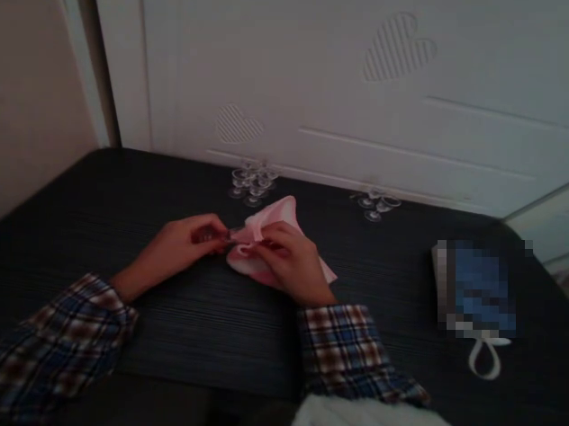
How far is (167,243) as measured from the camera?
312 mm

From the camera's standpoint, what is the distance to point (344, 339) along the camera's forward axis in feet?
0.961

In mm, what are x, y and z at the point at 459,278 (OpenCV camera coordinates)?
(218, 105, 408)

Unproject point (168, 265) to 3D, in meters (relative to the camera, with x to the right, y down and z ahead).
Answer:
(-0.123, 0.073, 0.311)

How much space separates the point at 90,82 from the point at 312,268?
45.4cm

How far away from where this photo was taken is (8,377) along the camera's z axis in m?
0.219

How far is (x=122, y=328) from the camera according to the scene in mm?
268

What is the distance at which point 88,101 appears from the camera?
0.382 m

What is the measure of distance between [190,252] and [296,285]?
12.4 centimetres

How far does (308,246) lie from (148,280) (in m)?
0.173

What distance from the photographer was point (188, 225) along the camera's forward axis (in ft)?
1.055

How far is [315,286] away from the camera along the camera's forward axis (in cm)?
33.7

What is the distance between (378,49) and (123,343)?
0.485 metres

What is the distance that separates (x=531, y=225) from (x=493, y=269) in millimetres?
312

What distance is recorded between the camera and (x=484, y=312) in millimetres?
410

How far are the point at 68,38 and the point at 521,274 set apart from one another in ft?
2.506

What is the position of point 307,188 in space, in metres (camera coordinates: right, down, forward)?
(0.042, -0.064, 0.543)

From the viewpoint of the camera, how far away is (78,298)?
250mm
